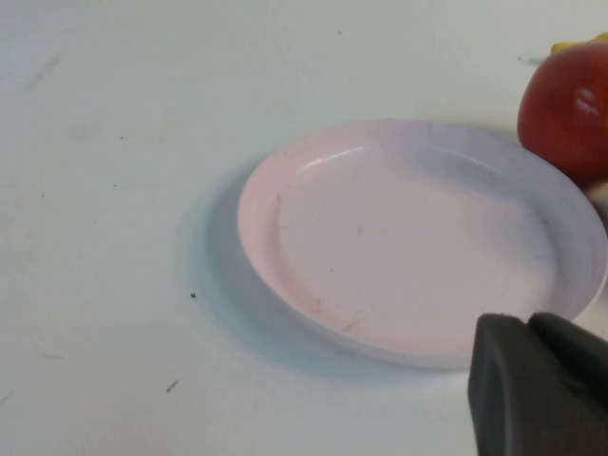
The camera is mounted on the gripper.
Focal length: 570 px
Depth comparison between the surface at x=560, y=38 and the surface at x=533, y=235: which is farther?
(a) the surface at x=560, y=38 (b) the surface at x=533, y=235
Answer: (a) the surface at x=560, y=38
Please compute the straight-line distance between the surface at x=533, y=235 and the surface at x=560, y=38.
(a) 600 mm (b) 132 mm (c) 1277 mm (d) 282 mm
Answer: (d) 282 mm
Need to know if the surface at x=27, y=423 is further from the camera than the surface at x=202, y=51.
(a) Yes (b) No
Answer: (b) No
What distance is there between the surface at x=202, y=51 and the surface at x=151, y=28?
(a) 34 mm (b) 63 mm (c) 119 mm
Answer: (b) 63 mm
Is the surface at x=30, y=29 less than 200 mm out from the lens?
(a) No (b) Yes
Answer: (a) No
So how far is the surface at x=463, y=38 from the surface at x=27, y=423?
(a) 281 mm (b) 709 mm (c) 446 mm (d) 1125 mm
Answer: (c) 446 mm
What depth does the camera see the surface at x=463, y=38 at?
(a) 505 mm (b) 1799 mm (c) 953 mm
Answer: (a) 505 mm
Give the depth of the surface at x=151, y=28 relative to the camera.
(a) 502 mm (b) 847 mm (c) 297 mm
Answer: (a) 502 mm
